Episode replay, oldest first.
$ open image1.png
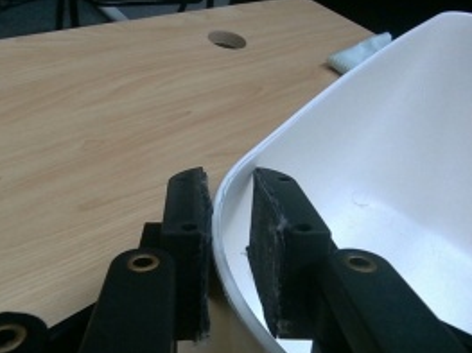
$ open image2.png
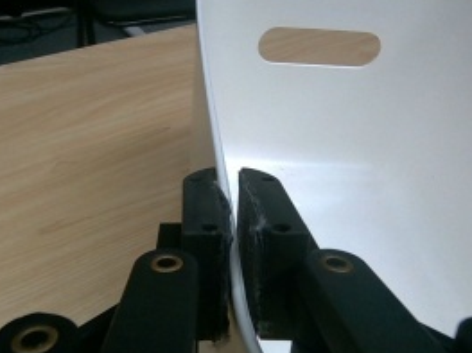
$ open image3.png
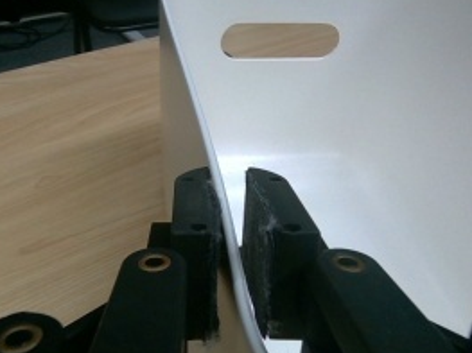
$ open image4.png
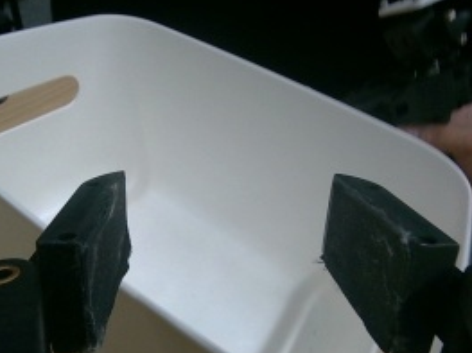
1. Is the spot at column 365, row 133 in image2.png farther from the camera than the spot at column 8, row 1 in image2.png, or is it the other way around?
spot at column 8, row 1 in image2.png
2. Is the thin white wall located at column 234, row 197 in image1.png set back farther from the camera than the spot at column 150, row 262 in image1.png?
Yes.
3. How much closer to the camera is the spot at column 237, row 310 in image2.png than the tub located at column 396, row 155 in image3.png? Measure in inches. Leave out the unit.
8.7
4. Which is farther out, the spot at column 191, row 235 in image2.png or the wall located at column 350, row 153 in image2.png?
wall located at column 350, row 153 in image2.png
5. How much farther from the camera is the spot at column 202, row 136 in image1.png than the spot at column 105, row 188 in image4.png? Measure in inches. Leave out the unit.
10.0
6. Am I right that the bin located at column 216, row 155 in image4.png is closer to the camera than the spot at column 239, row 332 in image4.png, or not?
No.
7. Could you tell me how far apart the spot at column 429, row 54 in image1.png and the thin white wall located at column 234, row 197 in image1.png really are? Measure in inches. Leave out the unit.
7.3
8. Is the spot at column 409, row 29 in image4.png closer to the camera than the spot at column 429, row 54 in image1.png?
No.
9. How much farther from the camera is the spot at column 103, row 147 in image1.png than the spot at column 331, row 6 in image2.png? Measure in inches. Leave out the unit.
2.1
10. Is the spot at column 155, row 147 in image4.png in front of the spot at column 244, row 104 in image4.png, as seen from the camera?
No.
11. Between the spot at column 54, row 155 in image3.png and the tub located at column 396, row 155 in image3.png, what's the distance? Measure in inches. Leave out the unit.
10.5
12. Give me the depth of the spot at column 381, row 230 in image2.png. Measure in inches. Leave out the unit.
11.0
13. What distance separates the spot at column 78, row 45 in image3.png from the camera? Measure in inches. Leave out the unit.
44.0
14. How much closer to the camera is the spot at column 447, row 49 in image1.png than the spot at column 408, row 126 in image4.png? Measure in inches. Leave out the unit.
3.4
